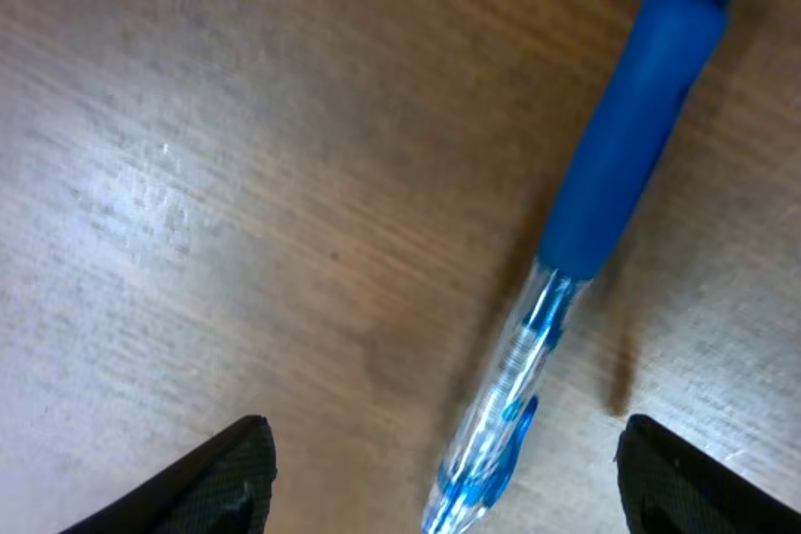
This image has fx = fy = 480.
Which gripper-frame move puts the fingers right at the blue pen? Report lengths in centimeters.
Right: 3 cm, up: 7 cm, back: 0 cm.

